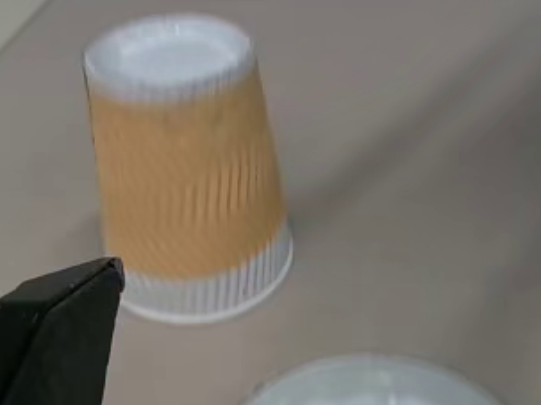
Operator: How far is the spot at x=452, y=161 from me, looking through this camera? [cm]
Robot: 31.0 centimetres.
Operator: Which is closer: the spot at x=341, y=339, the spot at x=52, y=400?
Robot: The spot at x=52, y=400.
Operator: Which sits closer to the camera, the spot at x=368, y=250 or the spot at x=404, y=150, in this frame?
Robot: The spot at x=368, y=250.
Operator: Tell me how far into the scene the spot at x=150, y=281 sits, measured from the camera. [cm]
Robot: 23.5 centimetres.
Operator: Distance from the spot at x=452, y=161 to the spot at x=150, y=281? [cm]
Robot: 14.8 centimetres.
